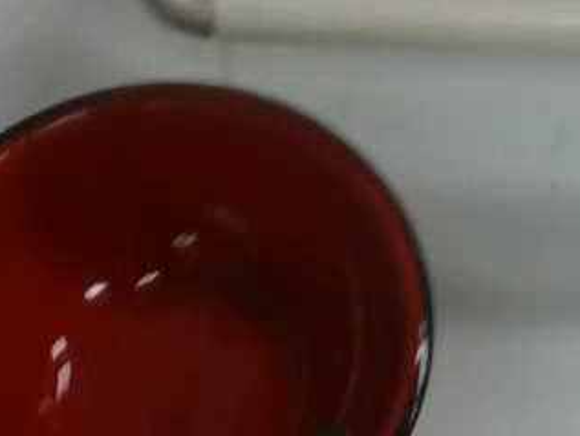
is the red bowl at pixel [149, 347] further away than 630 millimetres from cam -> no
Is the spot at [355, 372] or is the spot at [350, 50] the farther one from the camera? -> spot at [350, 50]
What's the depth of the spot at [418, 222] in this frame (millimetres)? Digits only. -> 382
